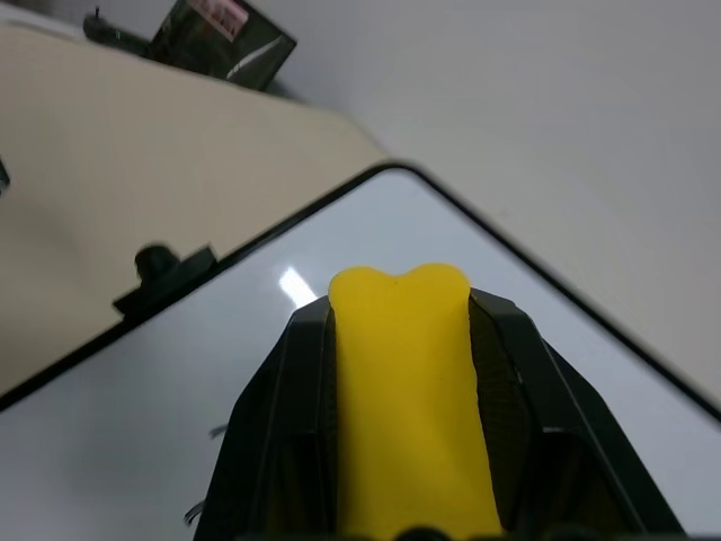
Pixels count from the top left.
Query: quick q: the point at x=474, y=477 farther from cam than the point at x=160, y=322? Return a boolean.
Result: false
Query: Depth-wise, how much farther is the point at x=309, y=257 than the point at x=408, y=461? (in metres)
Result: 0.048 m
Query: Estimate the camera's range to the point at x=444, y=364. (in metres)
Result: 0.091 m
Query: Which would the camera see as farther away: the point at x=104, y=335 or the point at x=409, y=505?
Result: the point at x=104, y=335
